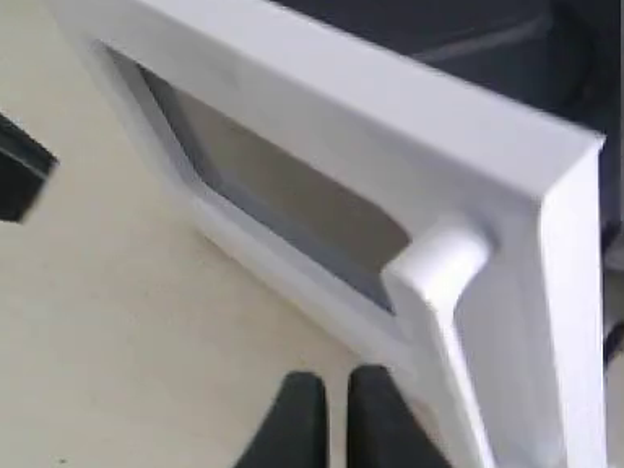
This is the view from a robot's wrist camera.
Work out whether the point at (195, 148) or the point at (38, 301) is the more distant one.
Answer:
The point at (38, 301).
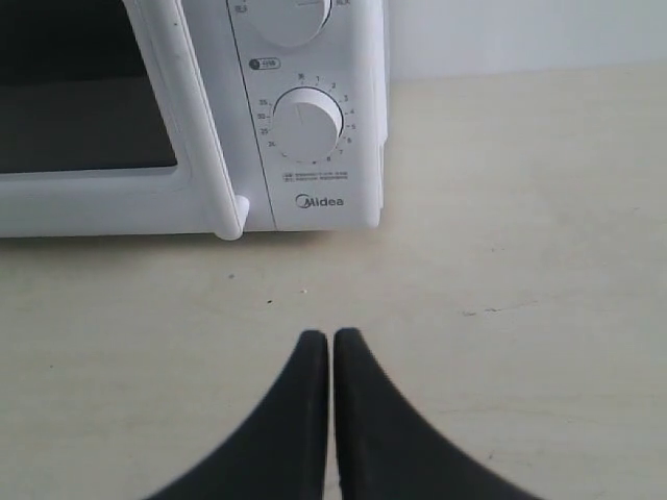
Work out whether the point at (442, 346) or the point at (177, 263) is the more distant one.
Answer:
The point at (177, 263).
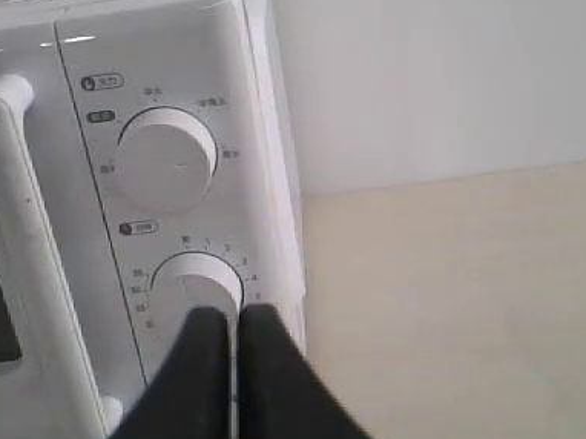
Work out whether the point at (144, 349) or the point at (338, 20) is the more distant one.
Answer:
The point at (338, 20).
